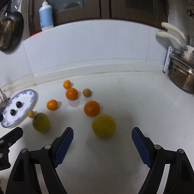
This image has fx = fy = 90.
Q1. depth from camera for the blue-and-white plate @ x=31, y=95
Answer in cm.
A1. I'd estimate 32.2 cm.

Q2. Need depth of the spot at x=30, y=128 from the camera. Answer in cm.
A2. It's about 21.3 cm away.

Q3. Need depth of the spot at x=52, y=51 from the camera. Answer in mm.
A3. Depth: 334 mm.

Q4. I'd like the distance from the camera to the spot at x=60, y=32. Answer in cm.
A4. I'd say 28.7 cm.

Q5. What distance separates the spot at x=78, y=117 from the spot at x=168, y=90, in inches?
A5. 14.5 in or so.

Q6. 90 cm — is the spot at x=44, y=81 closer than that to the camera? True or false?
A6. true

